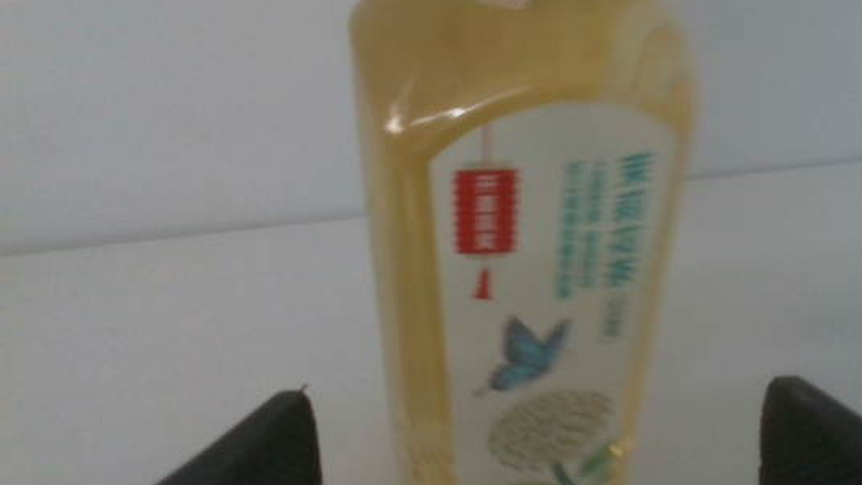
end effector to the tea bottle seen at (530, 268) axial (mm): 23
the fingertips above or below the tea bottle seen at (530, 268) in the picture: below
